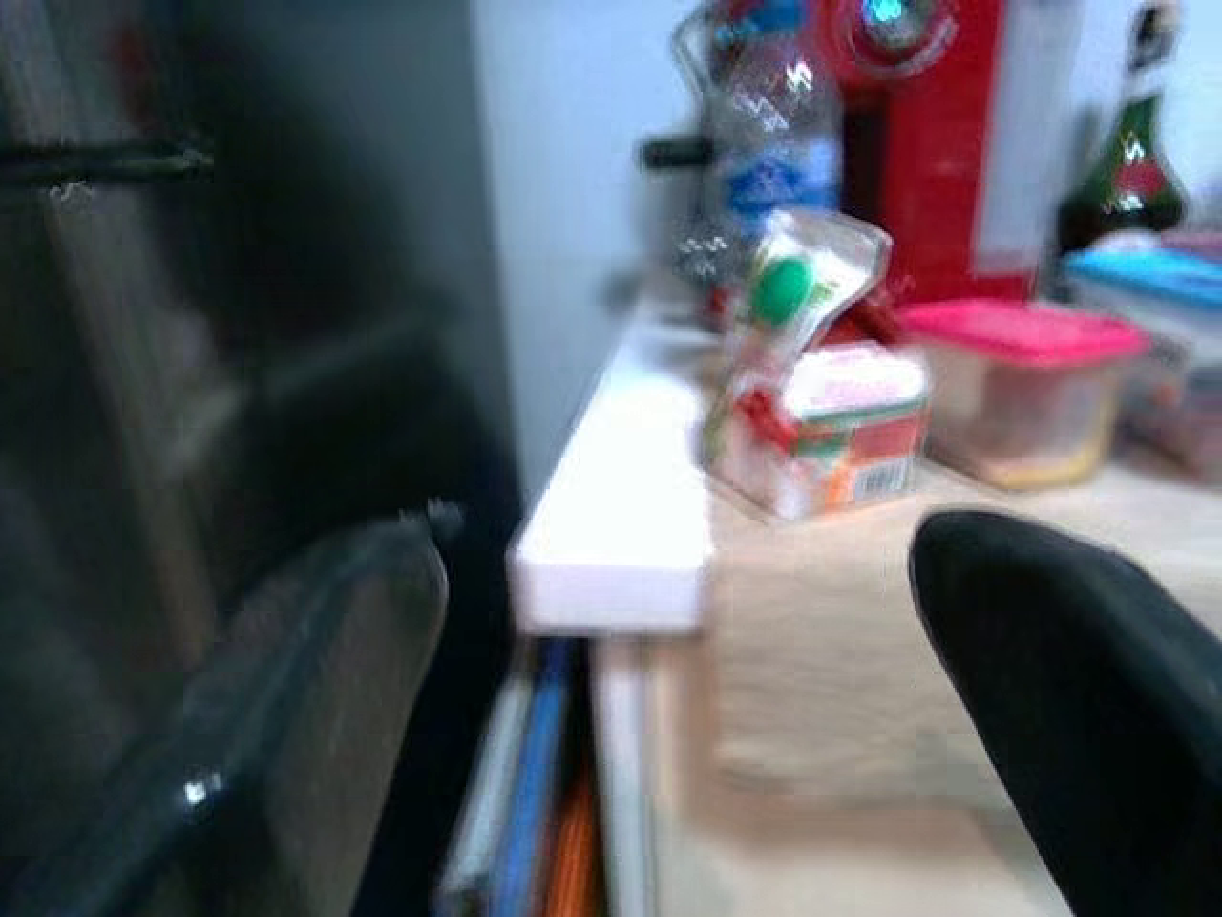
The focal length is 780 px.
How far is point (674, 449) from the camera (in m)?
0.365
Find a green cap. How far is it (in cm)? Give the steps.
Pixel: (783, 291)
Opposite edges: (769, 324), (795, 258)
Size in pixels = √((795 − 769)² + (324 − 258)²) = 71 px
True size ≈ 2.7 cm
Distance from the camera = focal length × true size ÷ size in pixels = 780 × 2.7 ÷ 71 = 29.7 cm
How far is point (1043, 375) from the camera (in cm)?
29.2
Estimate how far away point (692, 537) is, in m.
0.297
